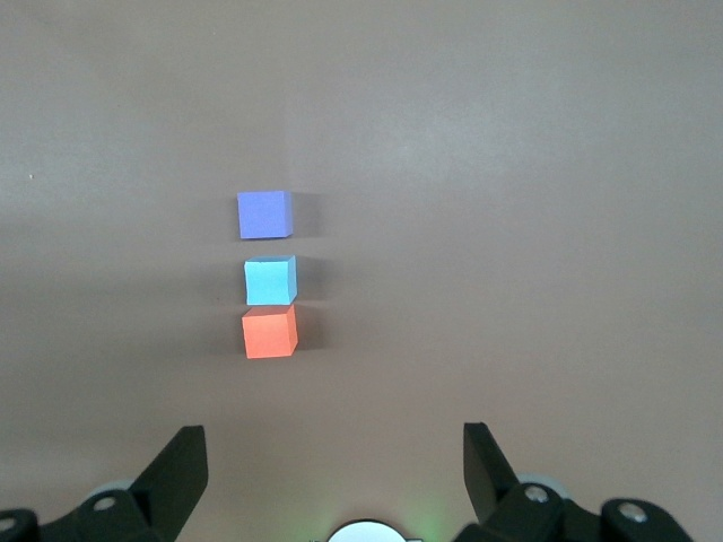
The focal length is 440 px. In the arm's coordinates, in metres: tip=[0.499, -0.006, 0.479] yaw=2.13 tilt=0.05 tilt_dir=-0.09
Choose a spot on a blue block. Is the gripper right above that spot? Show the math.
Blue block: at (264, 211)
Spot straight below the gripper: (364, 261)
Offset right in the image: about -0.128 m
Offset up in the image: about 0.074 m
Image right, in the arm's axes = (cos(yaw), sin(yaw)) = (cos(2.13), sin(2.13)) = (-0.531, 0.848)
Image up, in the arm's axes = (-sin(yaw), cos(yaw)) = (-0.848, -0.531)
Move = offset right * image right + offset up * image up = -0.128 * (-0.531, 0.848) + 0.074 * (-0.848, -0.531) = (0.005, -0.148) m
New position = tip + move = (0.499, -0.006) + (0.005, -0.148) = (0.504, -0.154) m
Length of the move = sqrt(0.005^2 + (-0.148)^2) = 0.148 m
Lined up (within 0.02 m)? 0.148 >= 0.02, so no
